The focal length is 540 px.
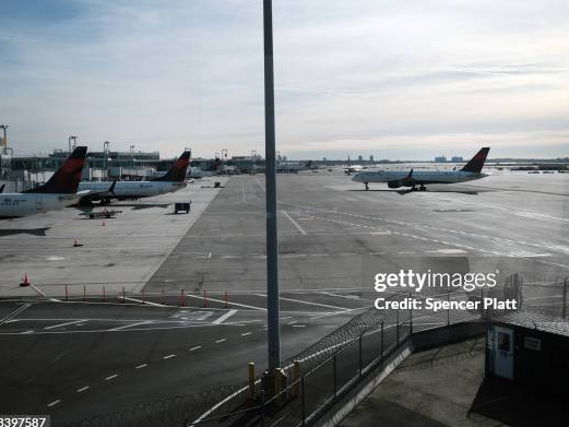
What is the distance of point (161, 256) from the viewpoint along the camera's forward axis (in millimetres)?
41090

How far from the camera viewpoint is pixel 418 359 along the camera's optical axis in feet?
56.8

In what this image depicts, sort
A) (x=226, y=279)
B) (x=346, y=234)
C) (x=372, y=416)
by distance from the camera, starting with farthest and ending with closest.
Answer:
(x=346, y=234) → (x=226, y=279) → (x=372, y=416)

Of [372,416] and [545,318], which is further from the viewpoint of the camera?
[545,318]

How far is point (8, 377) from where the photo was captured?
17.4 meters

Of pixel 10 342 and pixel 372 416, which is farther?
pixel 10 342

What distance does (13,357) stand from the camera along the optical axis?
63.3 feet

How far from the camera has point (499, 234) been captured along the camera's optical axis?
1916 inches

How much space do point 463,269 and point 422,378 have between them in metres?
19.1

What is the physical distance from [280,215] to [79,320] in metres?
46.1

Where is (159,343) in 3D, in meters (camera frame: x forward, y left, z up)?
(20.63, 4.76, -4.97)

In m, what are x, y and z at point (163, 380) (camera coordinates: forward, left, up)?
(16.78, 3.77, -5.20)

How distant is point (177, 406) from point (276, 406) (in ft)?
9.05

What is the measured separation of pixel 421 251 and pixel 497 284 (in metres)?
12.3

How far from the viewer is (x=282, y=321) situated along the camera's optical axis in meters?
23.4

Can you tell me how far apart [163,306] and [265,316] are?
220 inches

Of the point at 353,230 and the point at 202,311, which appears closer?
the point at 202,311

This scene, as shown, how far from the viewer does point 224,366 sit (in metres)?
17.9

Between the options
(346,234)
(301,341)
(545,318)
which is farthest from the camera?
(346,234)

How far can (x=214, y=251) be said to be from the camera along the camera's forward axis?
4294 cm

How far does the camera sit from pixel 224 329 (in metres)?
22.3

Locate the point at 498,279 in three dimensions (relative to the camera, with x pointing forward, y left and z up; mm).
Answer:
(30455, -12327, -3778)

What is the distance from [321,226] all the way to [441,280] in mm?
28599
